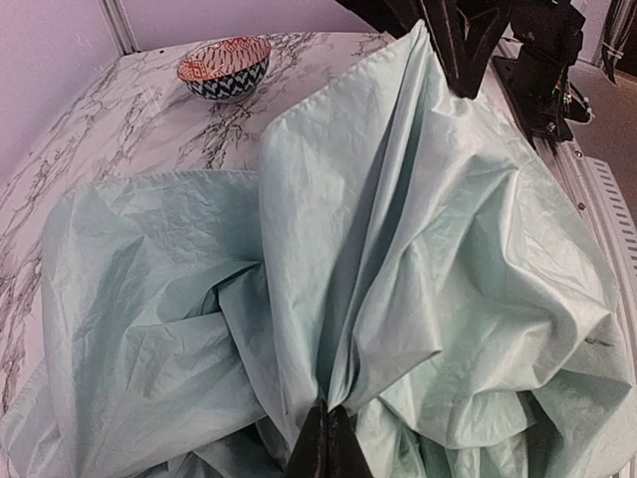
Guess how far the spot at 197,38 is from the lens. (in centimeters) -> 58.2 centimeters
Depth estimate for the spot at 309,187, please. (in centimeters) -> 10.0 centimeters
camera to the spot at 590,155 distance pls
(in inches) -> 12.2 inches
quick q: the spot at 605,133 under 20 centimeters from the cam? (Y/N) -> N
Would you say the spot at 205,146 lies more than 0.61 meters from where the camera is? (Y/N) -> N
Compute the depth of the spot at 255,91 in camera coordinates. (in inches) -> 15.4 inches
